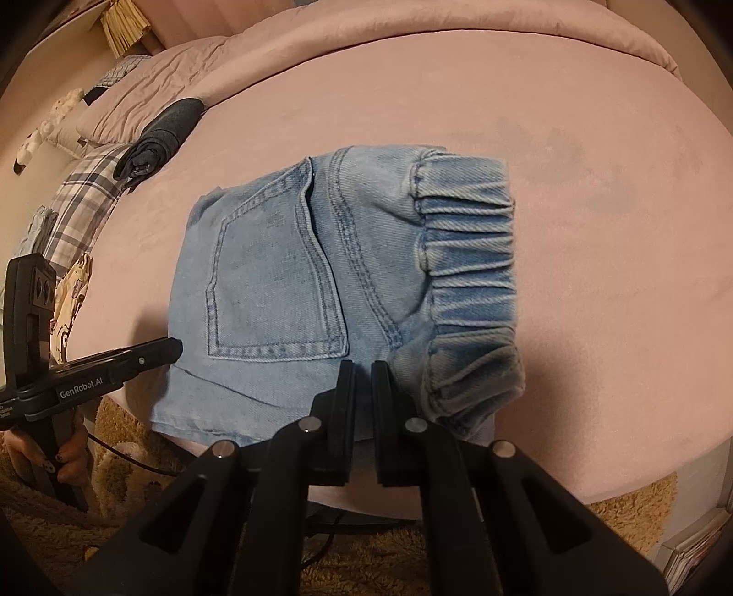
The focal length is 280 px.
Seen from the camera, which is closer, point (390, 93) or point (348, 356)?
point (348, 356)

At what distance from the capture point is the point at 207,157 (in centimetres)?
31.4

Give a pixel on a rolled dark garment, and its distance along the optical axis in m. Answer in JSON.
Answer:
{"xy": [160, 137], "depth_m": 0.378}

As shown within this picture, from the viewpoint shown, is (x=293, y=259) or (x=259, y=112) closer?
(x=293, y=259)

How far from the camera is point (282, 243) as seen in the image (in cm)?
13.4

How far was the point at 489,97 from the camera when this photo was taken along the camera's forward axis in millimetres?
191

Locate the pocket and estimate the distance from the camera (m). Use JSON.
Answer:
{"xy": [275, 284], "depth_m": 0.136}

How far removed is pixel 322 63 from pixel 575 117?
0.42 m

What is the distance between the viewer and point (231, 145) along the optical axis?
301 mm

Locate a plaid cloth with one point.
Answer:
[82, 201]

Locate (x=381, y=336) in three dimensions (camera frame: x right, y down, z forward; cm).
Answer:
(0.5, 1.5, 11.4)

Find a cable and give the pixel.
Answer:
(145, 467)

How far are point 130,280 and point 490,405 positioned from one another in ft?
1.26

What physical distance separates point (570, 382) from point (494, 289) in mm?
64

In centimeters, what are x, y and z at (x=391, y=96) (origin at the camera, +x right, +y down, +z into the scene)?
(2.4, -21.0, 23.3)

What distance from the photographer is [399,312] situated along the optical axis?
11.1 cm

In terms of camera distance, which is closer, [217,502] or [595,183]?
[217,502]

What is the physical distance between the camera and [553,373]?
0.341 ft

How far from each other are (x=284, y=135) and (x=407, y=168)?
231 millimetres

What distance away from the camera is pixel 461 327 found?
0.304 feet

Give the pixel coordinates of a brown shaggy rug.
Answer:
[631,509]

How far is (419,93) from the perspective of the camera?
0.22m
